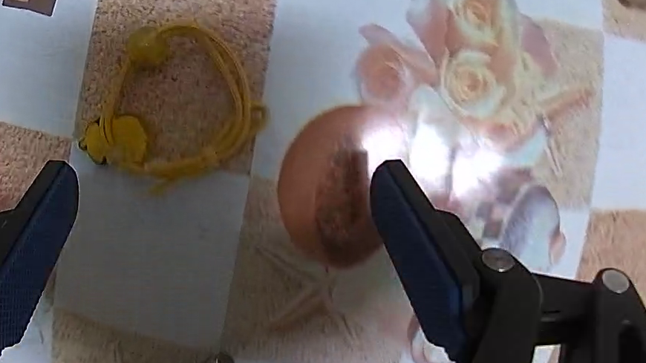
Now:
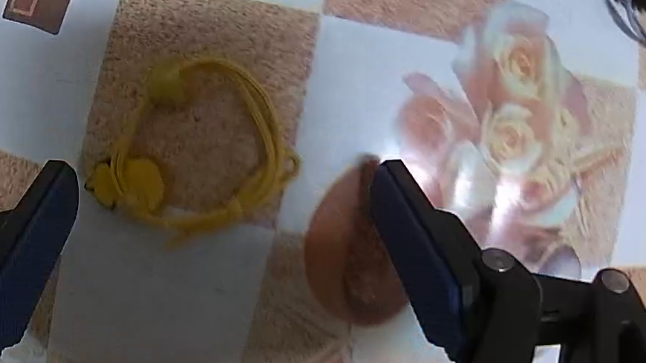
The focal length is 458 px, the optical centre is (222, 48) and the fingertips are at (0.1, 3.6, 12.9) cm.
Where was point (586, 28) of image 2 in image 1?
out of view
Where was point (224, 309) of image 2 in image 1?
[207, 253]
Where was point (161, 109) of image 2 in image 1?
[142, 72]
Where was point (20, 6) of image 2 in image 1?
out of view
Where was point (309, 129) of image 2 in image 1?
[274, 81]
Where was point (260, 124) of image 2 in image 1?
[230, 80]
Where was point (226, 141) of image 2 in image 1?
[200, 96]
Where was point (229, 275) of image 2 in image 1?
[209, 219]
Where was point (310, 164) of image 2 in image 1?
[276, 113]
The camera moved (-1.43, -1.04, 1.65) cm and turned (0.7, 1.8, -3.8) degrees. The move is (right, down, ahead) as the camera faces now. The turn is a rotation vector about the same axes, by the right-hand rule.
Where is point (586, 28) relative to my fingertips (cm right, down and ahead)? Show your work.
Same point in image 1: out of view, so can't triangulate
Depth by eye ≈ 12.5 cm
Right of the camera ≈ 13.0 cm
Down from the camera ≈ -0.7 cm
From the fingertips = (right, down, depth) - fingertips = (13.0, -0.7, 12.5) - (0.1, 3.6, 12.9) = (12.9, -4.3, -0.4) cm
Between the fingers? no
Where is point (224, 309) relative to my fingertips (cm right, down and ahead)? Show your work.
Same point in image 1: (207, 253)
Lens distortion: too large to triangulate
Depth by eye ≈ 12.4 cm
Right of the camera ≈ 0.1 cm
Down from the camera ≈ 8.0 cm
From the fingertips = (right, down, depth) - fingertips = (0.1, 8.0, 12.4) - (0.1, 3.6, 12.9) = (0.0, 4.4, -0.5) cm
Between the fingers? no
